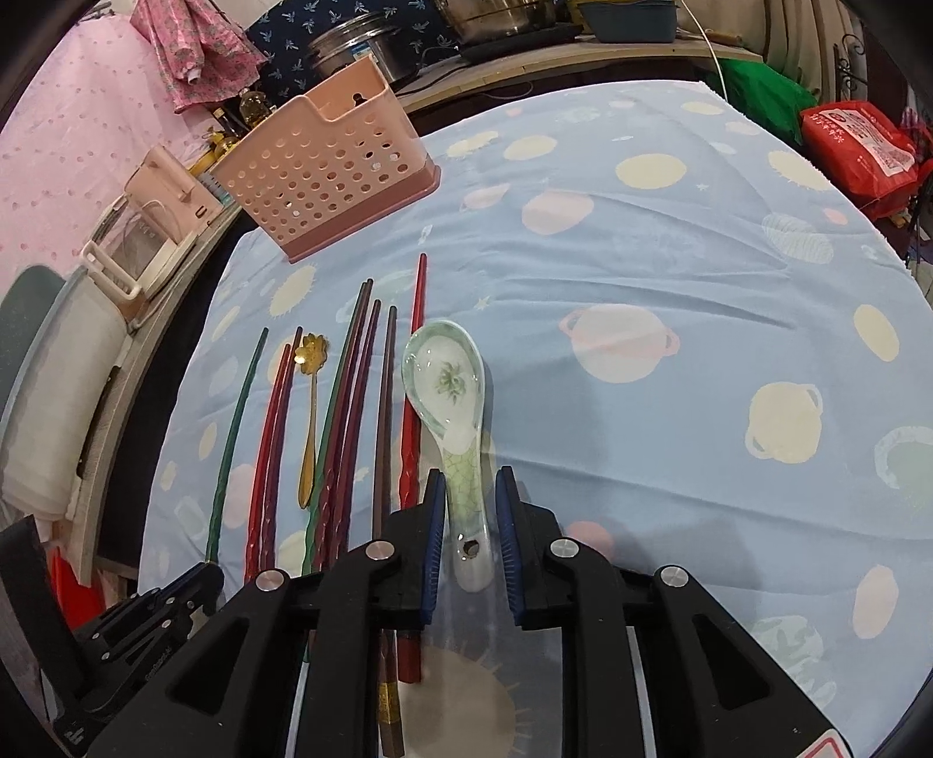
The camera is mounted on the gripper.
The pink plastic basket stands 5.1 in high.
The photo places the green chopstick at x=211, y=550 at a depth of 7.3 in.
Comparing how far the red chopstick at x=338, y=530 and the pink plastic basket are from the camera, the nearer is the red chopstick.
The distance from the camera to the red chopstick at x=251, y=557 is 6.5 in.
